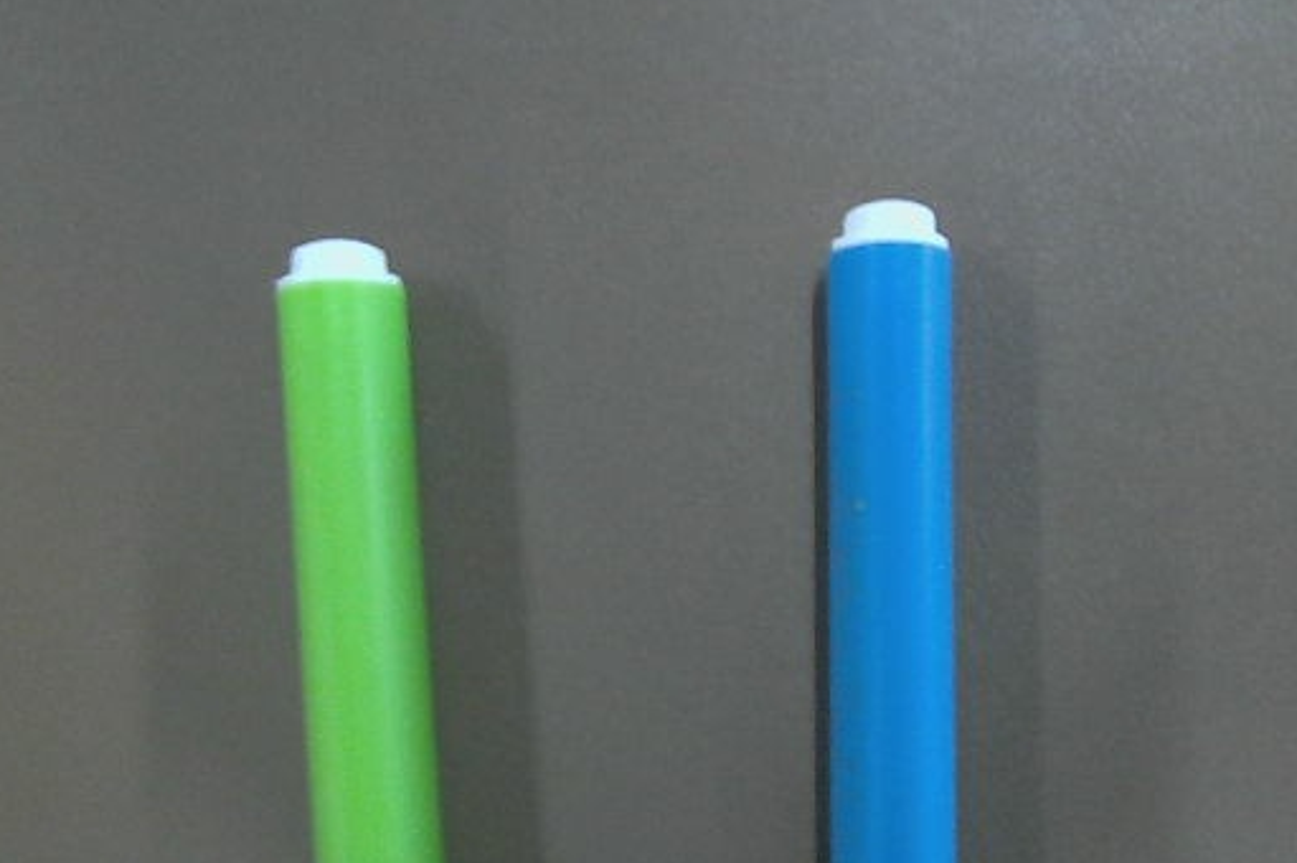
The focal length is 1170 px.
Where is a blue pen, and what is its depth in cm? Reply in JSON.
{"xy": [894, 849], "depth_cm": 13.6}
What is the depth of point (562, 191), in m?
0.161
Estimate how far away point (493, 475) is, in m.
0.158
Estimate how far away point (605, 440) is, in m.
0.158
